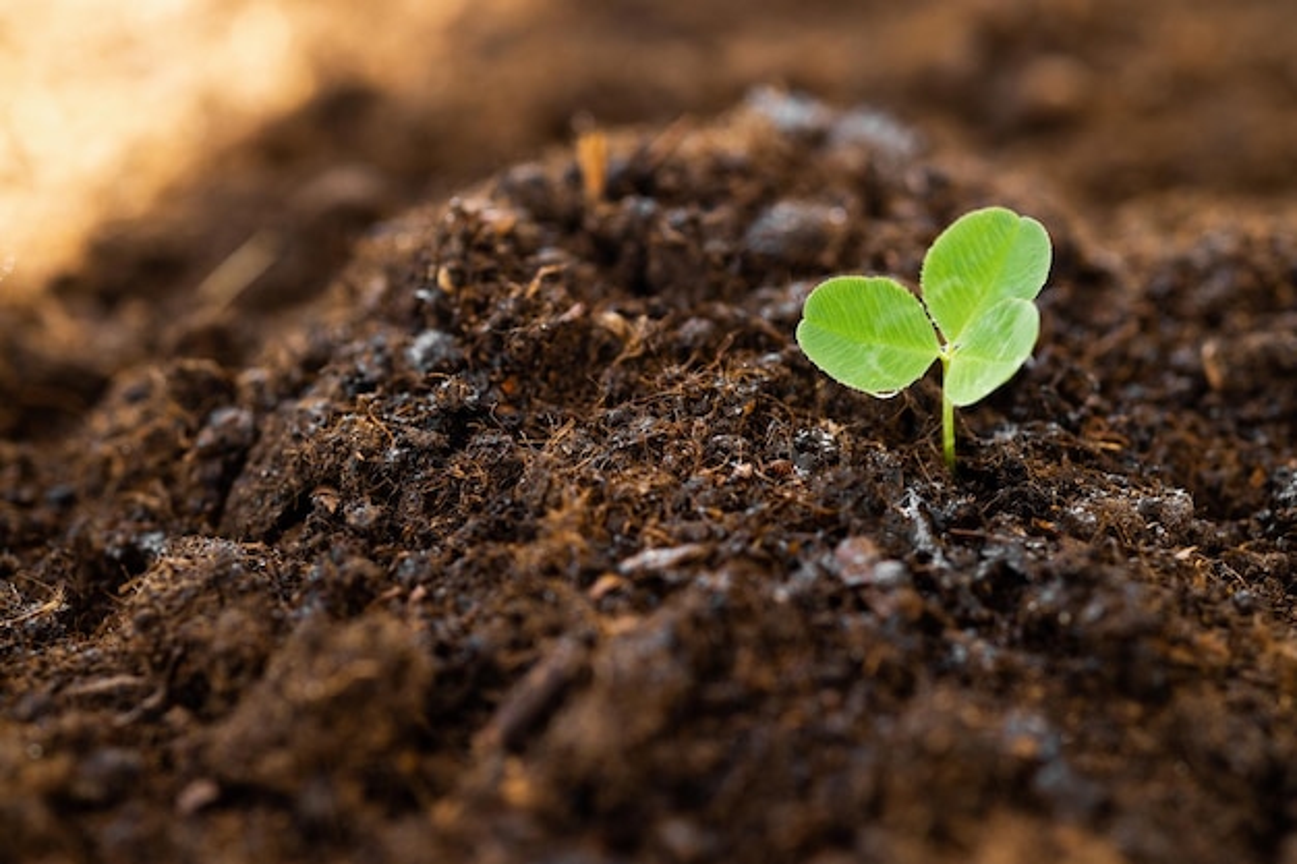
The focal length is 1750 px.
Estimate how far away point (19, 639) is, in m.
0.203
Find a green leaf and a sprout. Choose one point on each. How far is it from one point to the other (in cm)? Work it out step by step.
Green leaf: pixel (869, 334), depth ~ 20.4 cm
Sprout: pixel (945, 318), depth ~ 20.4 cm
Difference in the image plane ~ 0.9 cm
Depth difference = 20.4 - 20.4 = 0.0 cm
Distance = sqrt(difference in the image plane**2 + depth difference**2) = sqrt(0.9**2 + 0.0**2) = 0.9 cm
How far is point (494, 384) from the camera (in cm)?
21.5
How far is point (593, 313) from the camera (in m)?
0.221
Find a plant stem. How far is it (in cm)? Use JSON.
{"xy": [947, 429], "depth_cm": 20.1}
